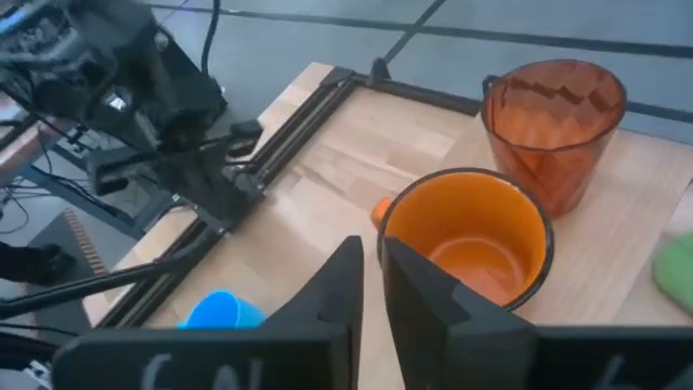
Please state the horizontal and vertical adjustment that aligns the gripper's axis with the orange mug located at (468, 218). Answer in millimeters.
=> Move the gripper 90 mm right and 65 mm down.
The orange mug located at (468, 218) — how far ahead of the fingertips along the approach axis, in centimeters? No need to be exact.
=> 17 cm forward.
